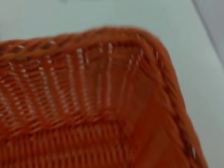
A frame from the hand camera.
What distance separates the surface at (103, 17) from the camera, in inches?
17.1
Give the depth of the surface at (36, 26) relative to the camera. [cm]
41.5
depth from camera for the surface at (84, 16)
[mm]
432
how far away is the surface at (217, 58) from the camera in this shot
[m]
0.404
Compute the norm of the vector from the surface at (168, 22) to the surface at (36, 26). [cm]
16.1
